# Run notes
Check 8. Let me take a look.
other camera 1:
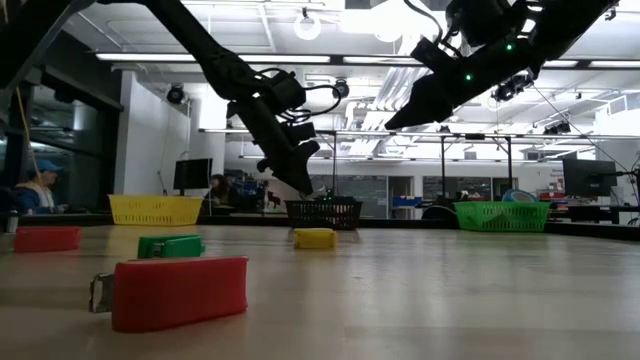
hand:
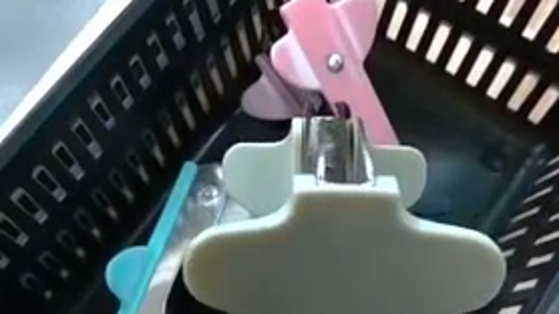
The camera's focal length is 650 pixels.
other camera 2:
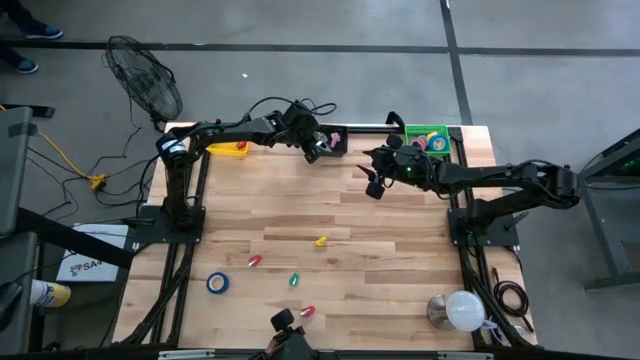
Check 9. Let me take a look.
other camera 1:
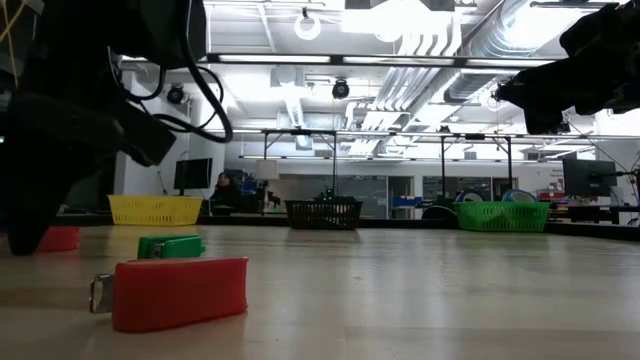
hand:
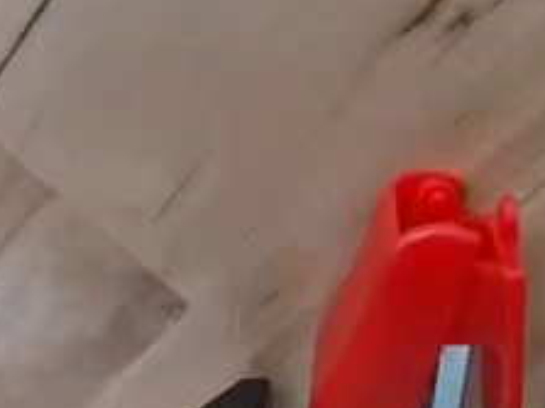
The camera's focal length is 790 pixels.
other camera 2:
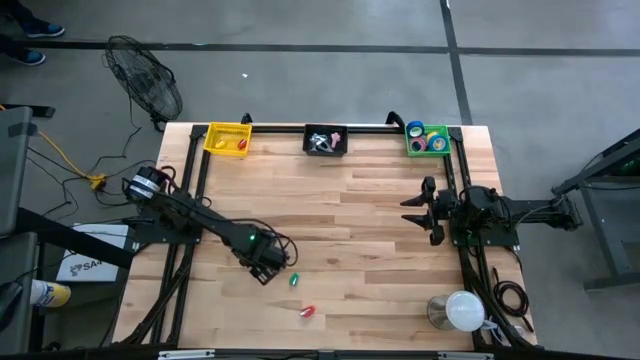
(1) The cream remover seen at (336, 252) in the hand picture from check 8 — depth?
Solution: approx. 0.077 m
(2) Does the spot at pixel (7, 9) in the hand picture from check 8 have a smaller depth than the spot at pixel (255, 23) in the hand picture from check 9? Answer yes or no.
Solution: no
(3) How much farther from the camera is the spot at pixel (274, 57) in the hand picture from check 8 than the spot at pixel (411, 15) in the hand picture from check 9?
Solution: 0.072 m
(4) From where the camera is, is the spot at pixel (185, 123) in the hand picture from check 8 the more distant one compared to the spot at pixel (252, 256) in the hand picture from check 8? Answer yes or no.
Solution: yes
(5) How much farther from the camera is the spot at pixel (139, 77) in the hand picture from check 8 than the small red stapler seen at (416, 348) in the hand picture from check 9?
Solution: 0.063 m
